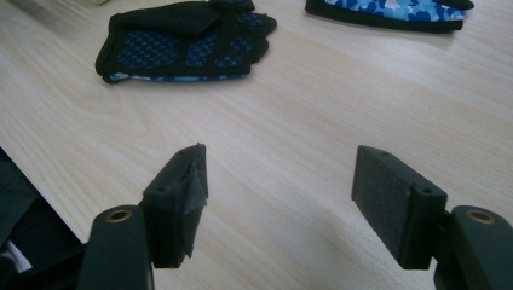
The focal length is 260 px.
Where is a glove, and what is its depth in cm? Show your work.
Position in the image: (192, 40)
Opposite edges: (106, 43), (266, 39)
Apparent size = sqrt((266 - 106)^2 + (43 - 39)^2) = 160 px
True size ≈ 11.9 cm
Distance from the camera = focal length * true size / apparent size = 260 * 11.9 / 160 = 19.3 cm
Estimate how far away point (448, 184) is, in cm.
13.2
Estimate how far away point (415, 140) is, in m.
0.146
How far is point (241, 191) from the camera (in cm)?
14.0
